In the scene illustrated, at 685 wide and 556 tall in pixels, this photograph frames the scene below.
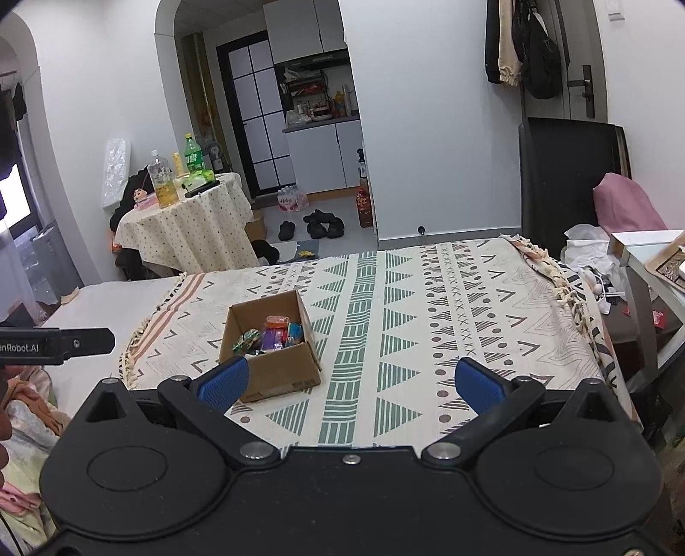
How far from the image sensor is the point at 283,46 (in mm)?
2375

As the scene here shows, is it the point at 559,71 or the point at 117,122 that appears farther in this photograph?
the point at 117,122

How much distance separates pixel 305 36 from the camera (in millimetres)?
2310

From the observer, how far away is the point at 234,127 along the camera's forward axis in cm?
317.5

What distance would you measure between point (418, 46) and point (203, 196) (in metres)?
1.308

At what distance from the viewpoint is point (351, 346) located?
622mm

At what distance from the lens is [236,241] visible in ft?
4.155

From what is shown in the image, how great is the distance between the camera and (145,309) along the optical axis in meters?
0.900

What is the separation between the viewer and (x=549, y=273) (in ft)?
1.965

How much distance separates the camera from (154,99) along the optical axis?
1.489 m

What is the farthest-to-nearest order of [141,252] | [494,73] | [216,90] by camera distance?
[216,90] → [494,73] → [141,252]

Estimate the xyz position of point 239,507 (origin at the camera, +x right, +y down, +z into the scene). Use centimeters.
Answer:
(-1.8, 3.7, 4.0)

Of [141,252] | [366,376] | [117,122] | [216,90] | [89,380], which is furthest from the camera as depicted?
[216,90]

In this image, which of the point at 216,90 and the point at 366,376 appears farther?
the point at 216,90

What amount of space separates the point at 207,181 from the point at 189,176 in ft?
0.268

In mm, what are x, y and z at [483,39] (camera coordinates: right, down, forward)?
(708, -1293, 1231)

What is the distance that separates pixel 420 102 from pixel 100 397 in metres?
1.794

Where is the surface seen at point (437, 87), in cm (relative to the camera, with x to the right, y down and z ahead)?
(45.9, -103.6, 143.2)

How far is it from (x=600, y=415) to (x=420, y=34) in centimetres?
182.2

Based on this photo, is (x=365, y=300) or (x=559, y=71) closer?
(x=365, y=300)

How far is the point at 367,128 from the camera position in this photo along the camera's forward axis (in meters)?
1.604

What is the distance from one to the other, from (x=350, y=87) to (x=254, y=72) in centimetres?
109.4

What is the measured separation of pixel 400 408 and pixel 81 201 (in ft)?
6.546
